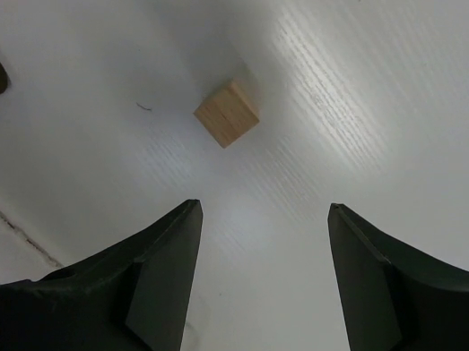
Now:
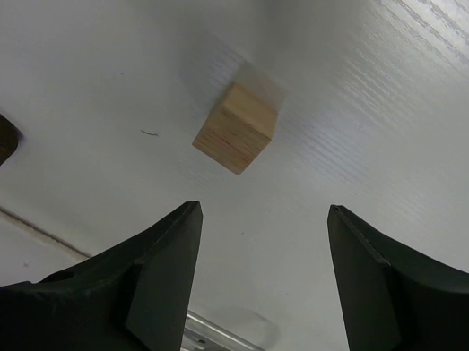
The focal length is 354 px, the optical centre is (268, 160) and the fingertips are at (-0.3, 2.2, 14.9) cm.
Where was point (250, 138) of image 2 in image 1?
[243, 116]
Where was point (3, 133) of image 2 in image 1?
out of view
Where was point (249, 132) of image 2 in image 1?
[244, 110]
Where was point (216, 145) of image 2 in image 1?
[214, 117]
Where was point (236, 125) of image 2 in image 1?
[235, 102]
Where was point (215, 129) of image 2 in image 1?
[218, 102]
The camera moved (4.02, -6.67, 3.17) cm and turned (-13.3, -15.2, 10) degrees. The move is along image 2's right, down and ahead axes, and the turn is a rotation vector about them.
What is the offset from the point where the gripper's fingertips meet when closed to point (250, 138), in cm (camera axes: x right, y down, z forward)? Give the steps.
Match in image 1: (243, 116)
Lens distortion: small
Without the rotation = (243, 116) rotated by (13.3, 15.2, -10) degrees = (324, 24)
Shift in y = 24 - 138 = -114 px
Pixels from centre = 24 - 160 = -136 px
Depth = (focal length * move down - pixels from centre * move ahead) / shift = (354 * (-6.67) - (-136) * 3.17) / (-114) = (-2361.18 - (-431.12)) / (-114) = -1930.06 / (-114) = 16.9 cm
Right of the camera = (x - centre x) * depth / focal length = (250 - 268) * 16.9 / 354 = -0.9 cm
Down from the camera = (y - centre y) * depth / focal length = (138 - 160) * 16.9 / 354 = -1.1 cm
Offset = (right, down, depth) - fingertips = (-0.9, -1.1, 16.9) - (-0.3, 2.2, 14.9) = (-0.6, -3.3, 2.0) cm
Between the fingers? no
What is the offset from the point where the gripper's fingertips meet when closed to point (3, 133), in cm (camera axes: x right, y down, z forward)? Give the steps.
Match in image 1: out of view, so can't triangulate
Estimated depth ~ 21.2 cm
Right of the camera ~ -16.1 cm
Down from the camera ~ -1.6 cm
Offset = (right, down, depth) - fingertips = (-16.1, -1.6, 21.2) - (-0.3, 2.2, 14.9) = (-15.8, -3.8, 6.3) cm
Between the fingers? no
